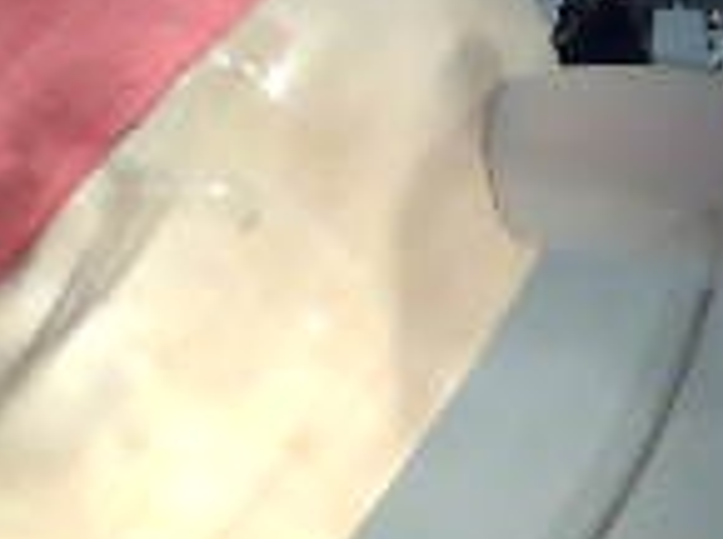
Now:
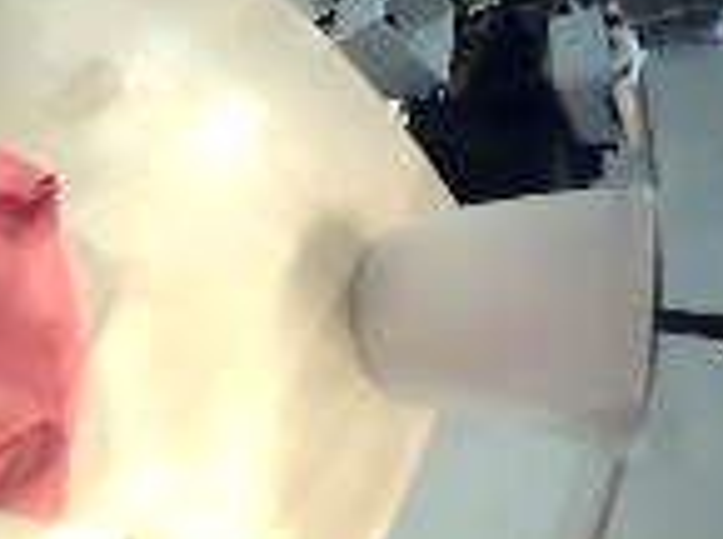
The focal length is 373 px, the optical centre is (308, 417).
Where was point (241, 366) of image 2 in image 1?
[395, 113]
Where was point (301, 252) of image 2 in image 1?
[454, 56]
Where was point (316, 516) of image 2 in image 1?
[418, 307]
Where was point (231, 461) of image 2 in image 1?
[366, 195]
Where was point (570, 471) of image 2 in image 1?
[614, 414]
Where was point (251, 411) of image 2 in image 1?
[394, 158]
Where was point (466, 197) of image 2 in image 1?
hidden
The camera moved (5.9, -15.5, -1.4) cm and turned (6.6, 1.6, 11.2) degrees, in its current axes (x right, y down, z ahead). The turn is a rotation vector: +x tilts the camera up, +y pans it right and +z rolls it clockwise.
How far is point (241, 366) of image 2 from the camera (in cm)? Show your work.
Match in image 1: (395, 113)
Lens distortion: too large to triangulate
Depth: about 24.5 cm
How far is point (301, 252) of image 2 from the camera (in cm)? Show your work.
Match in image 1: (454, 56)
Lens distortion: too large to triangulate
Depth: about 25.5 cm
